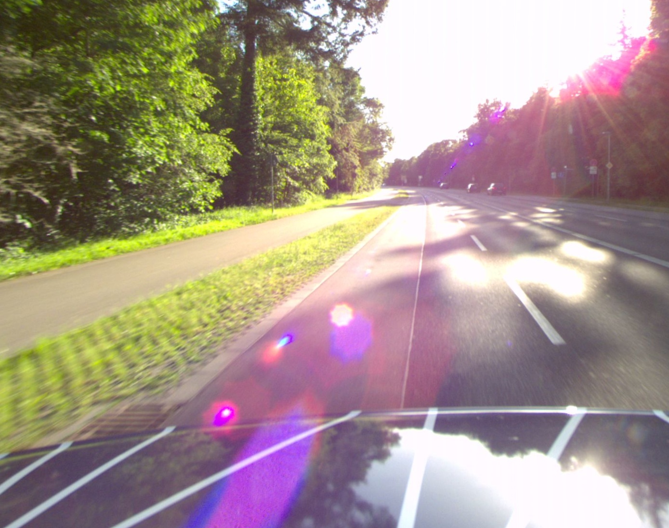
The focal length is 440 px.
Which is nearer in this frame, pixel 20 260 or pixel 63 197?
pixel 20 260

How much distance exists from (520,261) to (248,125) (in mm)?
18588

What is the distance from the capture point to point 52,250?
41.2 ft

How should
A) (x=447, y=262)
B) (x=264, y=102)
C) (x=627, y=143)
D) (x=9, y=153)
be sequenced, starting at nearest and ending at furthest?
(x=447, y=262), (x=9, y=153), (x=264, y=102), (x=627, y=143)

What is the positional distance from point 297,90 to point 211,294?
28000 millimetres

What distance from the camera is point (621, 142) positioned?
3527 centimetres

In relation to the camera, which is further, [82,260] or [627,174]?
[627,174]

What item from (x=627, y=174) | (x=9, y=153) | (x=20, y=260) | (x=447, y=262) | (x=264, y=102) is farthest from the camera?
(x=627, y=174)

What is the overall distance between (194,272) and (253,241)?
14.6 feet

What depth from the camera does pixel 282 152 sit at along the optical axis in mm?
26693

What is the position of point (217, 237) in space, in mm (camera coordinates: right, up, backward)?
(-3499, 956, -15227)

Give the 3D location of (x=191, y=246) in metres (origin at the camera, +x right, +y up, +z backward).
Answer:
(-3.73, 0.60, -13.39)

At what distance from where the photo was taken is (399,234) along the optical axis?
15.0m

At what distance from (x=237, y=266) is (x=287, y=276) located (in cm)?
187

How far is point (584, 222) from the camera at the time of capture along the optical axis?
15.1 m

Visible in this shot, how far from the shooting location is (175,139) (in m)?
15.2

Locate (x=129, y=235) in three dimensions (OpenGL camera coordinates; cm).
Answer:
(-567, 97, -1440)

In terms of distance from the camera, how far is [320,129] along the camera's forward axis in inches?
1202

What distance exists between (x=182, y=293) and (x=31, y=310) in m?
1.84

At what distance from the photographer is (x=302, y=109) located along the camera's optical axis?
32.5 m

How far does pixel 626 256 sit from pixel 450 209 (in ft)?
59.1

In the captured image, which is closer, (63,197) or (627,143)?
(63,197)

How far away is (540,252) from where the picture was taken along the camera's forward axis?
9490mm
